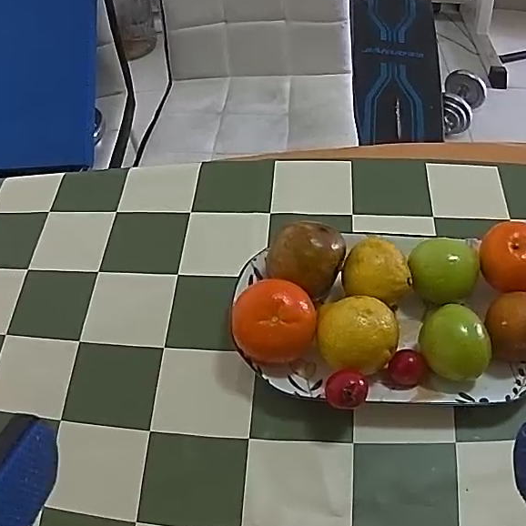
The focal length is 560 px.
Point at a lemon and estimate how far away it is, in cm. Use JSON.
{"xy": [377, 271], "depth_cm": 43.6}
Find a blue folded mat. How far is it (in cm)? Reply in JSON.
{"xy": [29, 64], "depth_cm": 98.4}
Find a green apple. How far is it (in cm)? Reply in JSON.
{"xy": [443, 271], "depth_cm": 44.0}
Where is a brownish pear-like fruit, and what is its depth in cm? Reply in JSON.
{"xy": [305, 254], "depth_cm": 43.9}
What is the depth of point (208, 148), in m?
1.074
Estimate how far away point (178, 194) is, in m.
0.580
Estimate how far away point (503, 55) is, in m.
1.990
